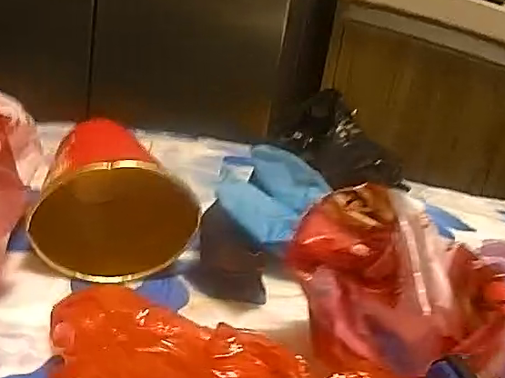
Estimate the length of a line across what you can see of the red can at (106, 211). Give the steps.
Physical size ≈ 7.2 cm
Edge pixels: (53, 267), (156, 160)
Size in the image = √((156 - 53)² + (267 - 160)²) = 149 px
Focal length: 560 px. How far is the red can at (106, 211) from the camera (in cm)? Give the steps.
Distance = focal length × physical size / size in the image = 560 × 7.2 / 149 = 27.1 cm
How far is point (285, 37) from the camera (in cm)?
79.3
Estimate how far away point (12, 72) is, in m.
1.102
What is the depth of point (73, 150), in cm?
27.6
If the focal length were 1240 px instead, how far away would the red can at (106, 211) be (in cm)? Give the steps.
Distance = focal length × physical size / size in the image = 1240 × 7.2 / 149 = 59.9 cm
